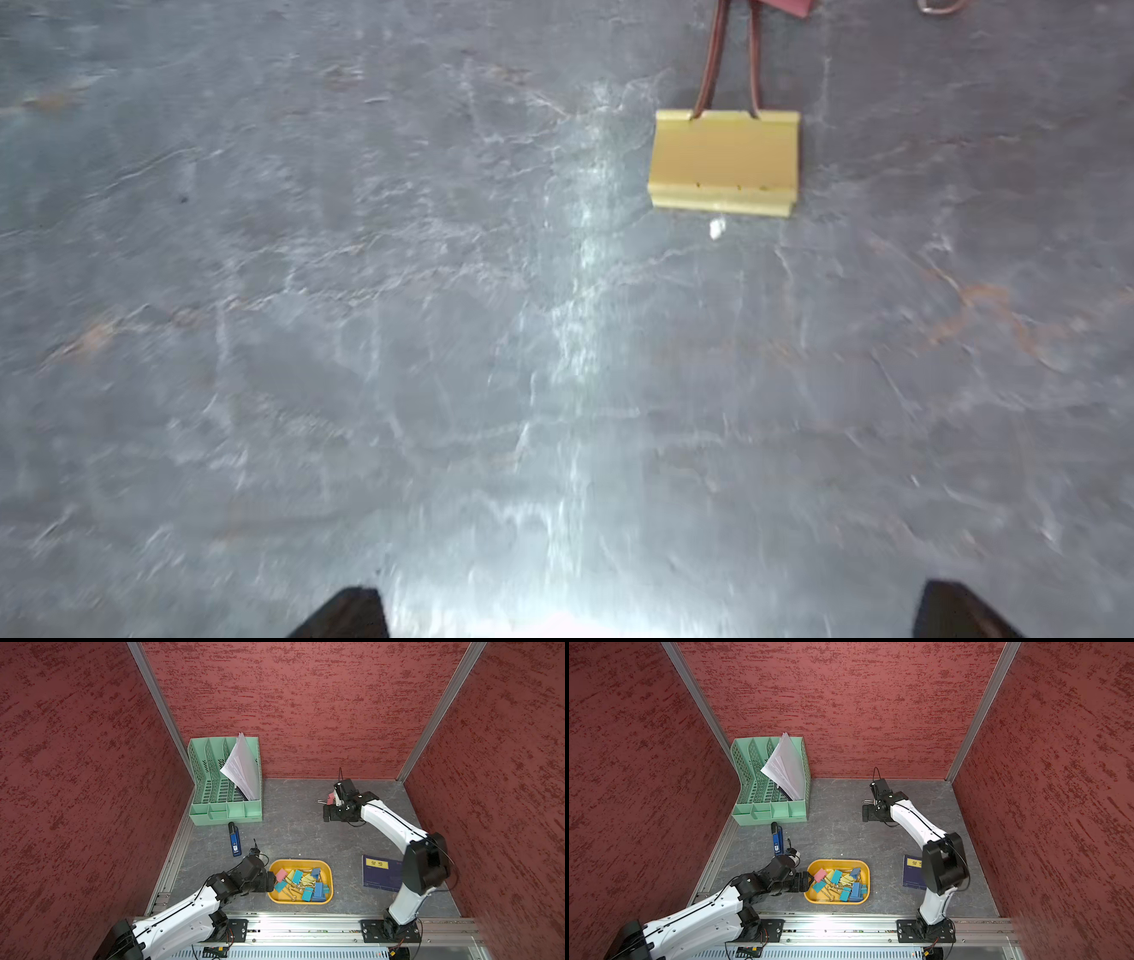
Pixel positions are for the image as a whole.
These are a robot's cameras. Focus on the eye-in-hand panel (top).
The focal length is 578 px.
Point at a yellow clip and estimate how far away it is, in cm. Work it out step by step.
Location: (724, 159)
Endpoints: (652, 159), (799, 164)
Size in the image = sqrt((799 - 652)^2 + (164 - 159)^2) = 147 px
Physical size: about 5.0 cm
Depth = focal length * physical size / size in the image = 578 * 5.0 / 147 = 19.7 cm
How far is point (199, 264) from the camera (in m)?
0.246
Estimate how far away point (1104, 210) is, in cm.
20.0
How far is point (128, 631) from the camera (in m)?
0.255
